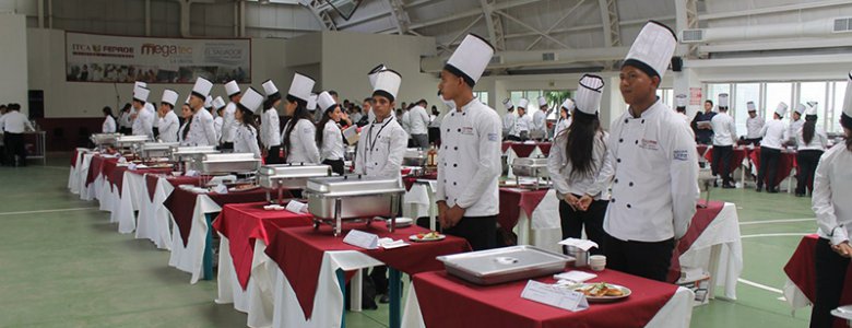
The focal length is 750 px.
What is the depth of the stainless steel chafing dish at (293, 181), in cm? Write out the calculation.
Endpoints: (256, 174), (330, 174)
True span ≈ 38.3 cm
Span in pixels = 330 − 256 = 74 px
Depth = focal length × true span ÷ span in pixels = 750 × 38.3 ÷ 74 = 388.2 cm
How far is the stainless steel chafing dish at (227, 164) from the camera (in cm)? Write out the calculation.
Endpoints: (200, 164), (262, 163)
True span ≈ 39.5 cm
Span in pixels = √((262 − 200)² + (164 − 163)²) = 62 px
Depth = focal length × true span ÷ span in pixels = 750 × 39.5 ÷ 62 = 477.8 cm
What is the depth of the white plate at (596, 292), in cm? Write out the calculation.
Endpoints: (572, 289), (630, 289)
True span ≈ 15.7 cm
Span in pixels = 630 − 572 = 58 px
Depth = focal length × true span ÷ span in pixels = 750 × 15.7 ÷ 58 = 203.0 cm
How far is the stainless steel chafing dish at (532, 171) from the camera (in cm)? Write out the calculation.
Endpoints: (512, 173), (548, 173)
True span ≈ 23.7 cm
Span in pixels = 548 − 512 = 36 px
Depth = focal length × true span ÷ span in pixels = 750 × 23.7 ÷ 36 = 493.8 cm
